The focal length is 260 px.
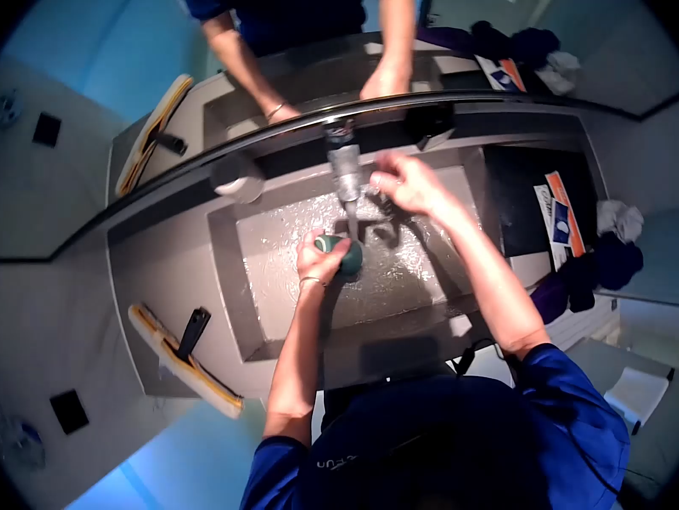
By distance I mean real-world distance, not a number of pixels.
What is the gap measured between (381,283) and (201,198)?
50.8 centimetres

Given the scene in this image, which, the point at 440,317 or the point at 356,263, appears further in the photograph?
the point at 440,317

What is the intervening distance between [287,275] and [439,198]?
416mm

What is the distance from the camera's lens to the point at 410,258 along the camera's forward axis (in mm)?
596

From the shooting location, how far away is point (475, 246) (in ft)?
0.96

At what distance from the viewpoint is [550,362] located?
196 millimetres

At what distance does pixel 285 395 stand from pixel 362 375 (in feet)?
0.61

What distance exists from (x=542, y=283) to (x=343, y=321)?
47.5cm

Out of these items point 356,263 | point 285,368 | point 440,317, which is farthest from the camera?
point 440,317

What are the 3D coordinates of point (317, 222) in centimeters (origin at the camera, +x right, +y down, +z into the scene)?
(-5.1, -7.7, 60.9)

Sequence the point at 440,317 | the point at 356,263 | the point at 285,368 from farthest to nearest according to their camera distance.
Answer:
the point at 440,317 > the point at 356,263 > the point at 285,368

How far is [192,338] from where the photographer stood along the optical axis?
444mm

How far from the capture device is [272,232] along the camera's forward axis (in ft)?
2.02

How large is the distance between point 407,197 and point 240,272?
0.42 m

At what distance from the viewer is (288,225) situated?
61.5 centimetres

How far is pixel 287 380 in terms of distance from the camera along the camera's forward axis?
1.115ft

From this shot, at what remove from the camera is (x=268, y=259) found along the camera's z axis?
0.62m

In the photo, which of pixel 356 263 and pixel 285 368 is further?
pixel 356 263

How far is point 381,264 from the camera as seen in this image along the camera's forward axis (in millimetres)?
603

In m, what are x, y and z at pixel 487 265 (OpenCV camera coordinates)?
(0.184, 0.012, 0.287)

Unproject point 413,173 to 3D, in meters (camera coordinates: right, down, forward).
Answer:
(0.096, -0.106, 0.315)

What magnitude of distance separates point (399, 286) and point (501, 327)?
318 millimetres
